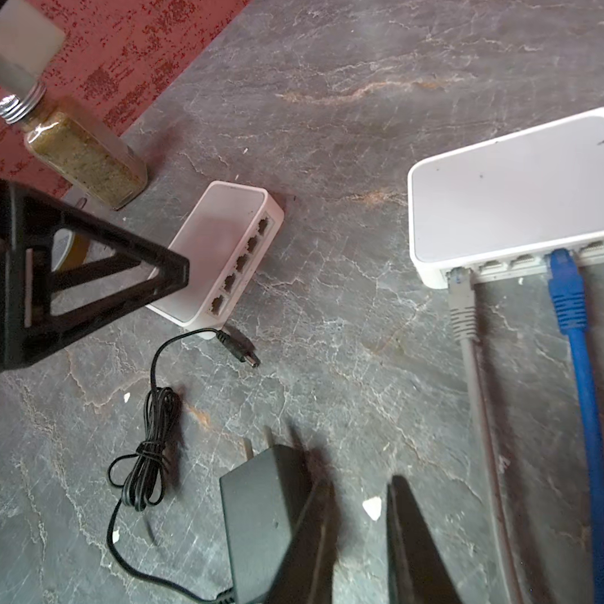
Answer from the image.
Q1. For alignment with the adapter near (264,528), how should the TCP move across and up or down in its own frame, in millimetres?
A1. 36 mm to the left; 72 mm down

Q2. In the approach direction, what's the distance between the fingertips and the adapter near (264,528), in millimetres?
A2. 39 mm

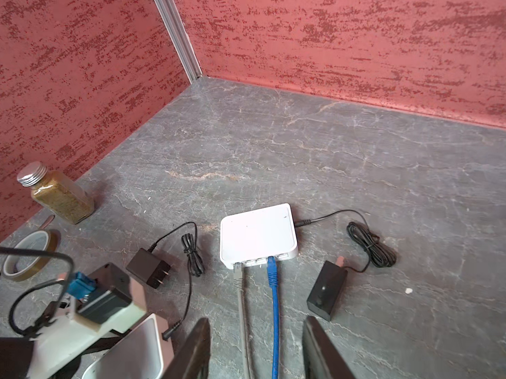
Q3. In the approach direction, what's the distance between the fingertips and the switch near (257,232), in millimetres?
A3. 201 mm

